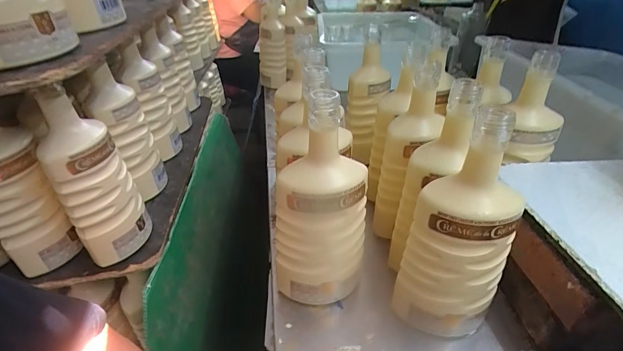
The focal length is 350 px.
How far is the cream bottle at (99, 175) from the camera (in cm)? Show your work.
Opposite edges: (43, 86), (130, 255)
Physical size ≈ 23.1 cm
Apparent size = √((130 − 43)² + (255 − 86)²) = 190 px
Distance = focal length × physical size ÷ apparent size = 350 × 23.1 ÷ 190 = 42.6 cm
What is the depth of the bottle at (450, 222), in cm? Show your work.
Opposite edges: (503, 107), (428, 333)
Physical size ≈ 24.0 cm
Apparent size = √((503 − 428)² + (333 − 107)²) = 238 px
Distance = focal length × physical size ÷ apparent size = 350 × 24.0 ÷ 238 = 35.3 cm
